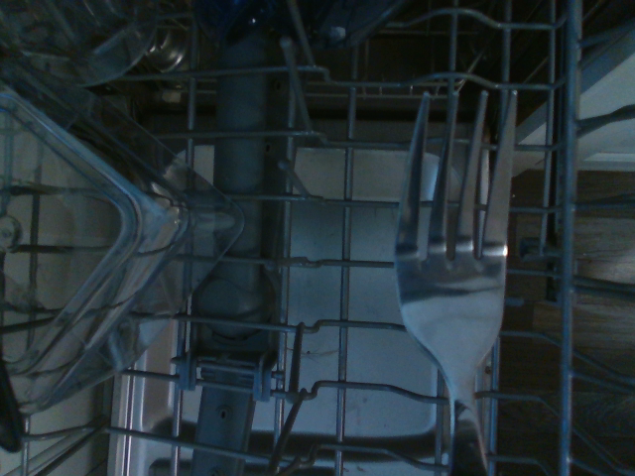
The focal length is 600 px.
Tell me the distance from the viewpoint to point (231,150). Report lengths in mm. A rough figure will do. 312 mm.
between point (363,186) and point (130,200) which is further from camera Point (363,186).
How far is point (223,169) from where the picture was taken (mm)? A rough figure will do. 313 mm.
Give the depth of point (245,81) relative to the camera. Report lengths in mm. A rough figure will do. 314 mm.
Give me the depth of point (228,125). Report lengths in mm. A rough figure will do. 315 mm.
